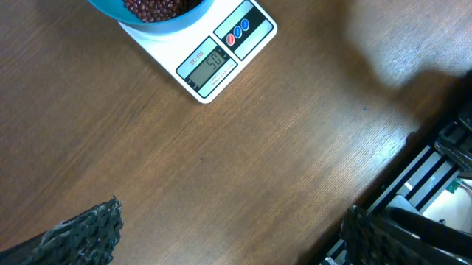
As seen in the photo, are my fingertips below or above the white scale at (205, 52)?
below
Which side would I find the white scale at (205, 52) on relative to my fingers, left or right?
left
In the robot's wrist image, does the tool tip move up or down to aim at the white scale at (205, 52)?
up
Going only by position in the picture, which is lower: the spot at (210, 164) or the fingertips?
the fingertips
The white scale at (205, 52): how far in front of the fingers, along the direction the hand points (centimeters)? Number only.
26.9
